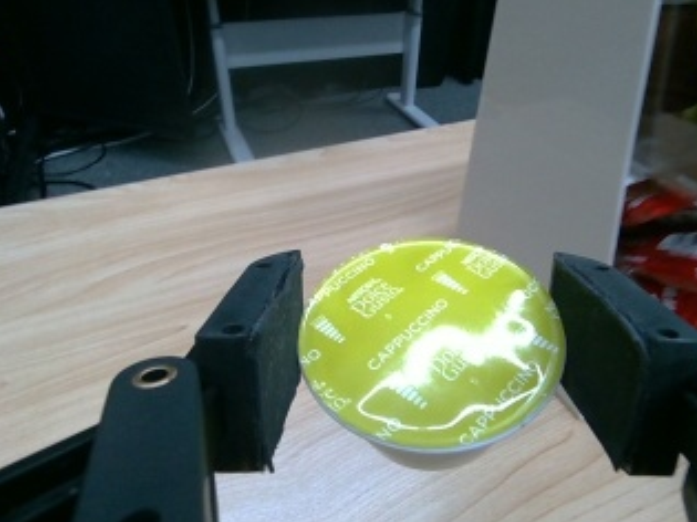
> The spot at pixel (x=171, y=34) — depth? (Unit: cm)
132.5
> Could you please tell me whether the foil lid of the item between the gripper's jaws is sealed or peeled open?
The foil lid is sealed.
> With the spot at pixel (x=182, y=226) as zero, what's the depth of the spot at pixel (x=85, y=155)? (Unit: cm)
128.4
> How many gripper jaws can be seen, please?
Two jaws
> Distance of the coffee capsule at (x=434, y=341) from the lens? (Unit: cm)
8.4
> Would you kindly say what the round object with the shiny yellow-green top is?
A cappuccino coffee capsule
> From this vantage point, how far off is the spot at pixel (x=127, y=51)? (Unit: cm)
137.9
